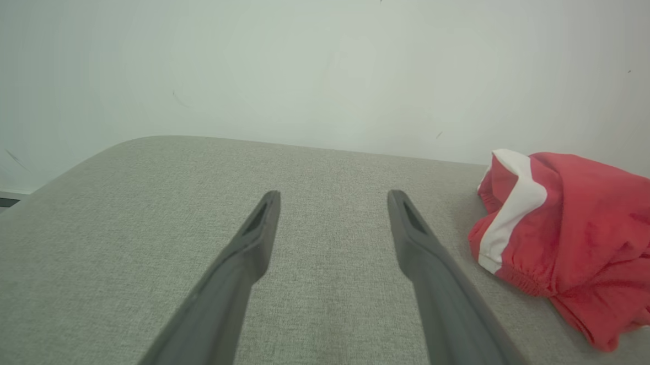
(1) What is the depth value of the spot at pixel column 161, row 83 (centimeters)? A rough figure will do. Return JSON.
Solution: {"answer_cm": 57}
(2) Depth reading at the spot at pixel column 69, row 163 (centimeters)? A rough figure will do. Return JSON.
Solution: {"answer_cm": 65}
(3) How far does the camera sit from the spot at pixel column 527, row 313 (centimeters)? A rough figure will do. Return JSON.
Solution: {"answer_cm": 20}
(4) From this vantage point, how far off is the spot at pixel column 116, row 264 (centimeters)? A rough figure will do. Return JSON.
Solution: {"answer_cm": 21}
